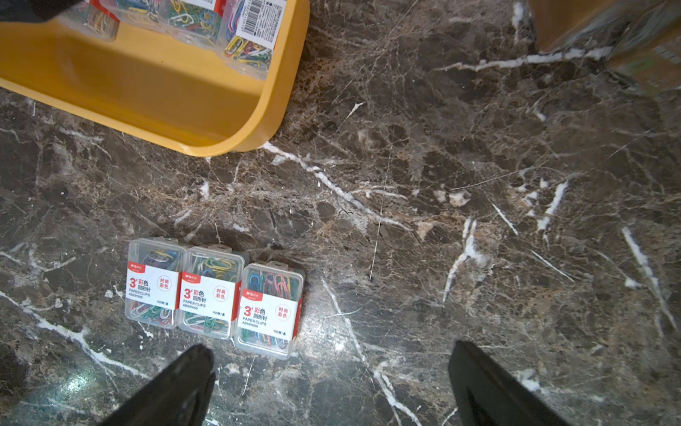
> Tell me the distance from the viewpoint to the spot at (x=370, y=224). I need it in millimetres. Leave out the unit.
219
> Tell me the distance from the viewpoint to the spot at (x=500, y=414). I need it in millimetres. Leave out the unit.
70
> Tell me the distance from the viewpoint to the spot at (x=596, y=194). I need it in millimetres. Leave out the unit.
202
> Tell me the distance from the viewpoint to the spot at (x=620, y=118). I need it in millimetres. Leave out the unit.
196
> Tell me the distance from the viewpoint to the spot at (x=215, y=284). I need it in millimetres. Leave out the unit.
209
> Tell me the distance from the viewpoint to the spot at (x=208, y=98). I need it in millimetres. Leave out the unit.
216
